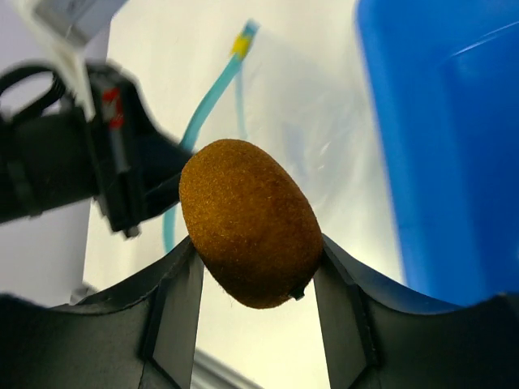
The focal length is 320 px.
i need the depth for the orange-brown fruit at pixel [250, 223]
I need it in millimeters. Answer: Depth: 109 mm.
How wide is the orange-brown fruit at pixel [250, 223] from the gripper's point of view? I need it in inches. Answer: 1.7 in or so.
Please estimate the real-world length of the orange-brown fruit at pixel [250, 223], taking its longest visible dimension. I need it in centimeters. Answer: It's about 6.9 cm long.
